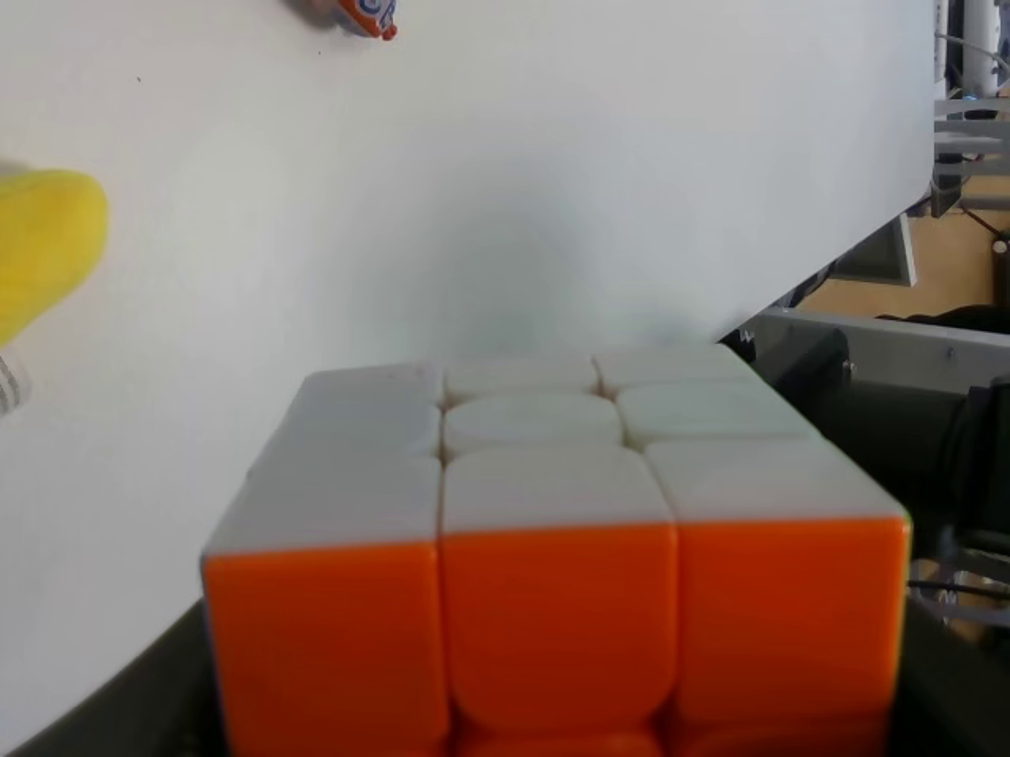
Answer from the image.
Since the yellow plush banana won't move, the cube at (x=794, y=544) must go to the left in the image to meet it.
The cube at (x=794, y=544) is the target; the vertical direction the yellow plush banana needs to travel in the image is down.
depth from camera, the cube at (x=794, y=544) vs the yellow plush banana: closer
